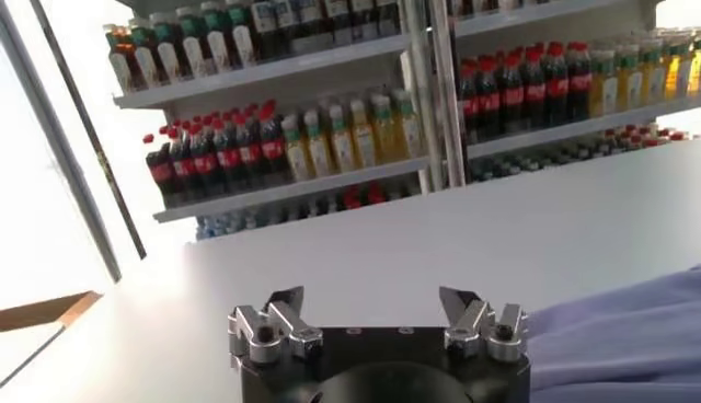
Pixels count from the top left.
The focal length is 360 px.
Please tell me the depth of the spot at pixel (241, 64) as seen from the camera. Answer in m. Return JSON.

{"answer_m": 1.066}

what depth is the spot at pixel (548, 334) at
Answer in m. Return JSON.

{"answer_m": 0.280}

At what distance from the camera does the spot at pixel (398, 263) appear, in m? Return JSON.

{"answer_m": 0.432}

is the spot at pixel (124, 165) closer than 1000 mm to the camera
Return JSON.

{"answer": false}

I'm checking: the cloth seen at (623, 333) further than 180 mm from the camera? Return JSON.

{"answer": true}

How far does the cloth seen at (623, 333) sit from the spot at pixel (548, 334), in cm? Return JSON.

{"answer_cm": 5.1}

